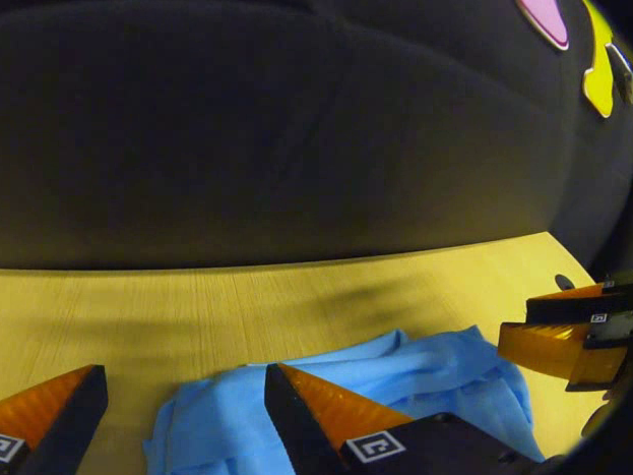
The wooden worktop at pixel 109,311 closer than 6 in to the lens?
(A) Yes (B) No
B
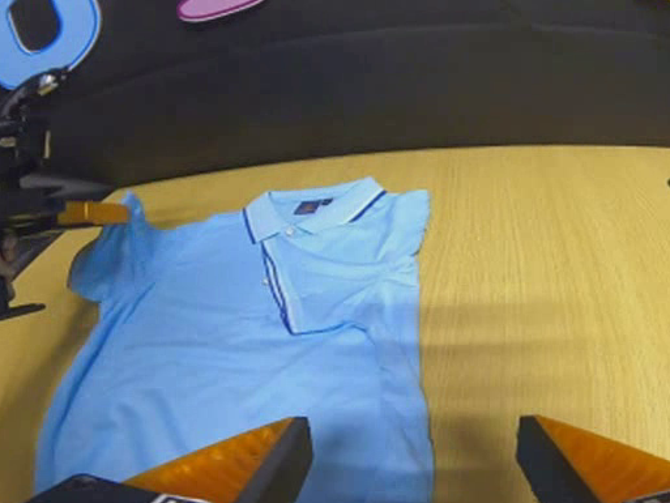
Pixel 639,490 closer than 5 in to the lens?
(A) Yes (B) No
A
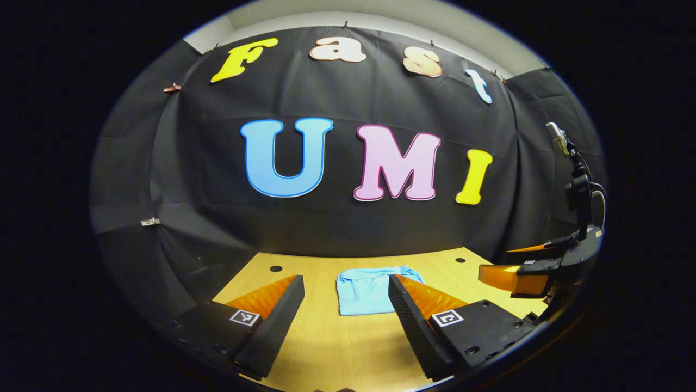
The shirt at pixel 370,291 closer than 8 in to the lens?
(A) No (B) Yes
A
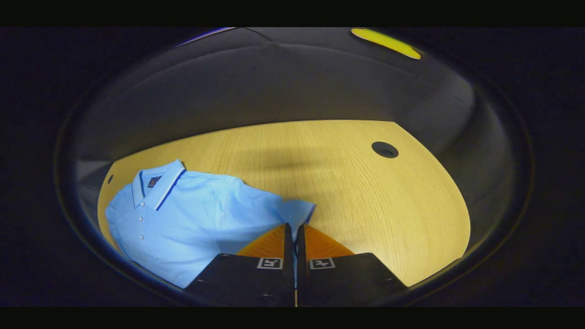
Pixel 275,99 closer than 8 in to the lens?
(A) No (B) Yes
A
